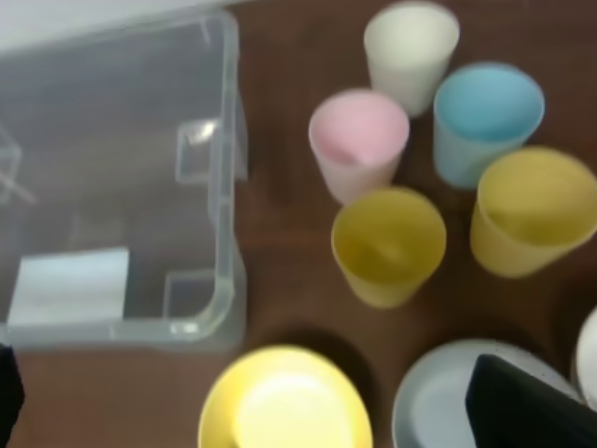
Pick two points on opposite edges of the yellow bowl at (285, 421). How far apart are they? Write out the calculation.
Physical span ~ 11.9 cm
Edges: (203, 412), (366, 412)
Apparent span = 366 - 203 = 163 px
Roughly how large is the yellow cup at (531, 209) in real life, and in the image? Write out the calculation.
Physical span ~ 7.8 cm
Edges: (501, 157), (559, 258)
Apparent span = sqrt((559 - 501)**2 + (258 - 157)**2) = 116 px
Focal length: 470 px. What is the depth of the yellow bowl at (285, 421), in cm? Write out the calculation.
Distance = focal length * physical span / apparent span = 470 * 11.9 / 163 = 34.3 cm
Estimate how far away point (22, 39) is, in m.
0.631
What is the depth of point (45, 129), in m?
0.506
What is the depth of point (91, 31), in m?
0.619
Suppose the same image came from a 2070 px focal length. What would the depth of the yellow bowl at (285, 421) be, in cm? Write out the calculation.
Distance = focal length * physical span / apparent span = 2070 * 11.9 / 163 = 151.1 cm
